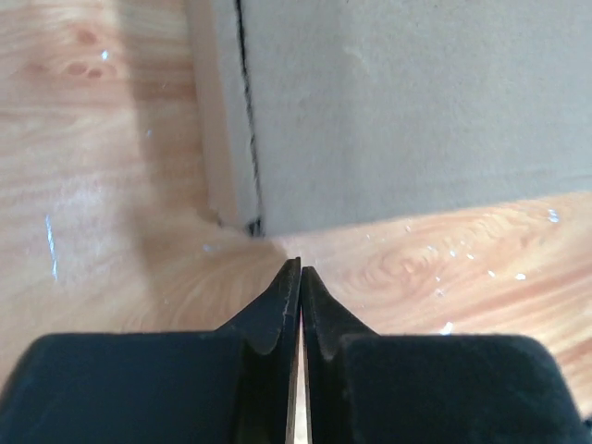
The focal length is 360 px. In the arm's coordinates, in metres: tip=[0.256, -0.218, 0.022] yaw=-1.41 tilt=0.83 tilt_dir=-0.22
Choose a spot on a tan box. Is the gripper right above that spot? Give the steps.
Tan box: at (366, 111)
Spot straight below the gripper: (288, 262)
Error right in the picture ≈ 0.000 m
Error up in the picture ≈ 0.056 m
Picture right, in the arm's axes = (cos(yaw), sin(yaw)) = (cos(-1.41), sin(-1.41)) = (0.160, -0.987)
Picture up, in the arm's axes = (-sin(yaw), cos(yaw)) = (0.987, 0.160)
Move = error right · picture right + error up · picture up = 0.000 · (0.160, -0.987) + 0.056 · (0.987, 0.160) = (0.055, 0.009) m
Target = tip + move = (0.256, -0.218) + (0.055, 0.009) = (0.311, -0.209) m
Length of the move = √(0.055² + 0.009²) = 0.056 m
Lined up (within 0.02 m)? 0.056 ≥ 0.02, so no
